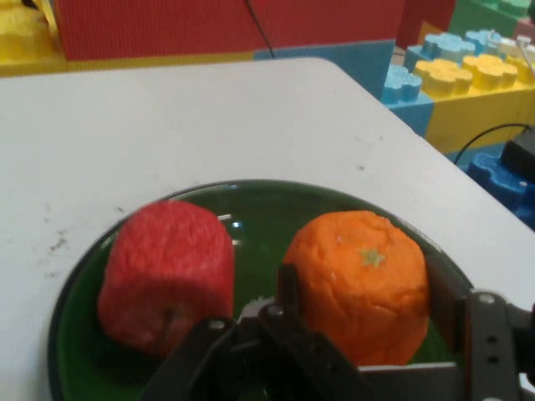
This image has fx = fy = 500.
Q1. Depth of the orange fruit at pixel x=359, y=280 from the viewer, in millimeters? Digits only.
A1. 165

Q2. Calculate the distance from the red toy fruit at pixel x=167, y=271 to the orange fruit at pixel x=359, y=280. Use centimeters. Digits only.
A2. 10.3

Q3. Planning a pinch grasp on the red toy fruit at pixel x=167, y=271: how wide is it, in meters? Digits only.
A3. 0.064

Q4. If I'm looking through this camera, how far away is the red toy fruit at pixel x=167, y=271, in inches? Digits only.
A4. 9.2

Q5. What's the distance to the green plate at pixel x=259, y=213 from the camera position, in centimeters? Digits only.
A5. 34.7

